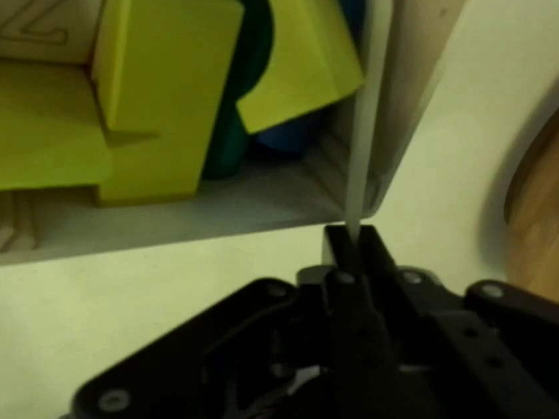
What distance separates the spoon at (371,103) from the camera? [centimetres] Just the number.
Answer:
14.8
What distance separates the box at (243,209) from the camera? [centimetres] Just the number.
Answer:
15.1
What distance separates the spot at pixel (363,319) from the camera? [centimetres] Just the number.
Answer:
10.2
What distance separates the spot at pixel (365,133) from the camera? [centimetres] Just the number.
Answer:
15.0
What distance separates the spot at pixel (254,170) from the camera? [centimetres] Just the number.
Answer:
16.8
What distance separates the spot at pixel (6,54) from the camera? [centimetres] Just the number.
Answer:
10.9
